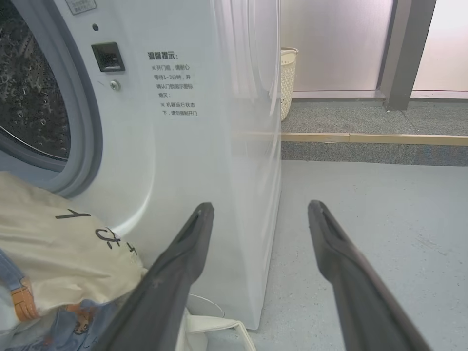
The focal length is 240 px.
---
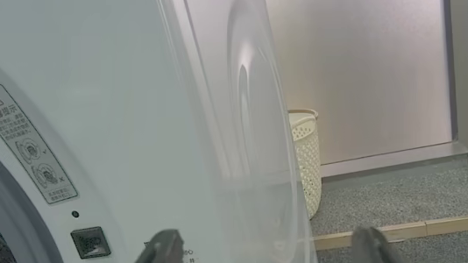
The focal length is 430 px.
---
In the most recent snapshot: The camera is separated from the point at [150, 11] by 229mm.
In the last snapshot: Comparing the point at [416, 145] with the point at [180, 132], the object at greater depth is the point at [416, 145].
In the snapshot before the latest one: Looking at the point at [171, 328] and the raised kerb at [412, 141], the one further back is the raised kerb at [412, 141].
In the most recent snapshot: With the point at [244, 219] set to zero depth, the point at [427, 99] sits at 845mm.
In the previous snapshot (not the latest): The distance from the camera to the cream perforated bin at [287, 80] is 806mm.
